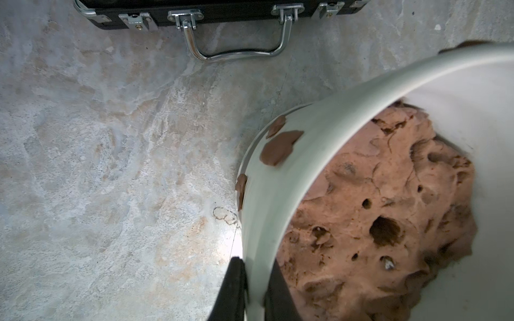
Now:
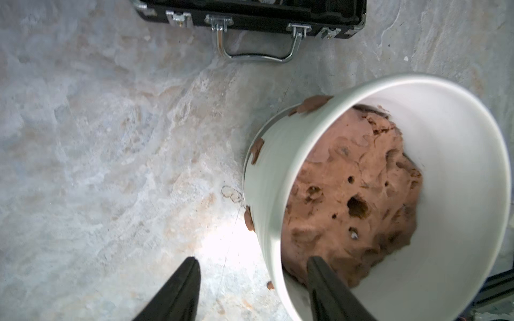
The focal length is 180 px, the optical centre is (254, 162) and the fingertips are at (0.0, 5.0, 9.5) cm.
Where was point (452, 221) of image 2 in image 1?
out of view
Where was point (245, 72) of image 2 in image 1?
[228, 73]
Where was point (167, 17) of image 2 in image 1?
[123, 22]
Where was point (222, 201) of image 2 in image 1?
[215, 223]
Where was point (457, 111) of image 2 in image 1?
out of view
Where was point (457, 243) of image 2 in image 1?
out of view
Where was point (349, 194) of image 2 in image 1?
[368, 222]
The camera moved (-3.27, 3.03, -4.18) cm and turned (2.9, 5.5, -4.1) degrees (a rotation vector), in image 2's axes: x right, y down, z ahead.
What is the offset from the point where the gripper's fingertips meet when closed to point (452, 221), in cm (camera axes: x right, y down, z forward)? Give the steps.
In image 1: out of view, so can't triangulate
Depth ~ 17.4 cm
Right of the camera ~ 19.2 cm
Down from the camera ~ 5.3 cm
From the fingertips = (right, down, depth) - fingertips = (19.2, 5.3, 17.4) - (0.0, 5.0, 9.5) = (19.2, 0.3, 7.9) cm
Between the fingers? no
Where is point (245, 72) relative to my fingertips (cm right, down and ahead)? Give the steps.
In image 1: (228, 73)
Lens distortion: small
Corrected for the turn = (228, 73) rotated by (-2.9, -5.5, 4.1) degrees = (217, 80)
Shift in x = 217 - 245 = -28 px
Pixels from centre = 217 - 254 = -37 px
Depth = (focal length * move right - pixels from centre * move ahead) / shift = (180 * (-3.27) - (-37) * (-4.18)) / (-28) = (-588.6 - 154.66) / (-28) = -743.26 / (-28) = 26.5 cm
Right of the camera ~ -1.2 cm
Down from the camera ~ -12.5 cm
From the fingertips = (right, down, depth) - fingertips = (-1.2, -12.5, 26.5) - (0.0, 5.0, 9.5) = (-1.2, -17.5, 17.0) cm
Between the fingers? no
